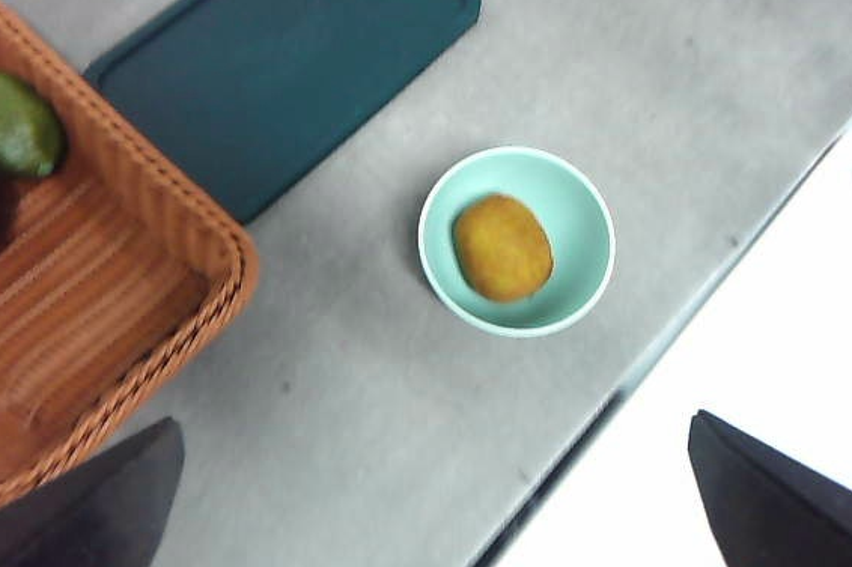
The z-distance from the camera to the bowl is 43.5cm.
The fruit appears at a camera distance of 42.2cm.
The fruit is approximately 5.7cm in width.
